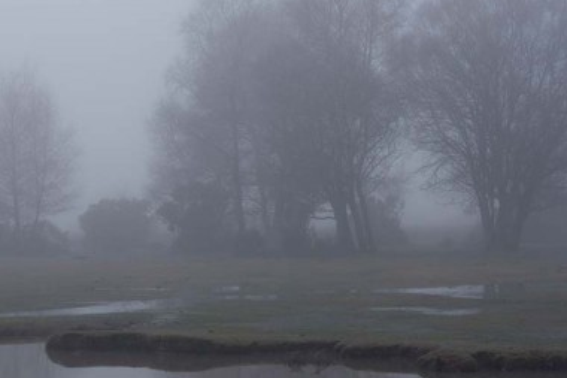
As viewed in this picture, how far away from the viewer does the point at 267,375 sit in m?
13.8

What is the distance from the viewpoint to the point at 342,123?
47.0 m

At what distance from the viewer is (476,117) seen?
4646 cm

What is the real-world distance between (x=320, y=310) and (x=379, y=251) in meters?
29.5

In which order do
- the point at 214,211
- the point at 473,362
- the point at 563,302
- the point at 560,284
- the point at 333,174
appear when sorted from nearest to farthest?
the point at 473,362
the point at 563,302
the point at 560,284
the point at 333,174
the point at 214,211

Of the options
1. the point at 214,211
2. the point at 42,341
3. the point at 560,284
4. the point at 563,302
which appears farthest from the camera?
the point at 214,211

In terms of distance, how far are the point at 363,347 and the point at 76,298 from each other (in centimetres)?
1294

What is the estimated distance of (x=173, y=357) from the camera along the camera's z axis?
617 inches

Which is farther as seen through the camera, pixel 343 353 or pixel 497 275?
pixel 497 275

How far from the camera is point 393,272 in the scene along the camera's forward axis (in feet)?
112

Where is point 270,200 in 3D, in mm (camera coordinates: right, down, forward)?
(-782, 732, 55785)

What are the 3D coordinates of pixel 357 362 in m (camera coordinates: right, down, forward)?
(1.17, 2.74, 14.47)

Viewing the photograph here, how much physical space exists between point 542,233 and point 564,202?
14.3 metres

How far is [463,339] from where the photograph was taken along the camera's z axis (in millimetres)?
15245

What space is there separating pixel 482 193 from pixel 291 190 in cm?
1020

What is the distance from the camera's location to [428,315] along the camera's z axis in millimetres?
18962

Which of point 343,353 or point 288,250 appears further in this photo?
point 288,250

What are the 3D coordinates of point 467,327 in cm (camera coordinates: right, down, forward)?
(336, 253, 1677)

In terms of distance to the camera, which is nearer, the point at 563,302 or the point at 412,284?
the point at 563,302

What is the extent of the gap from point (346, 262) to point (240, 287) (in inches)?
571

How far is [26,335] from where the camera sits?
1854 cm

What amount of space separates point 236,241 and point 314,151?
8148mm

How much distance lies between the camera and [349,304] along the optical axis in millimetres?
22036
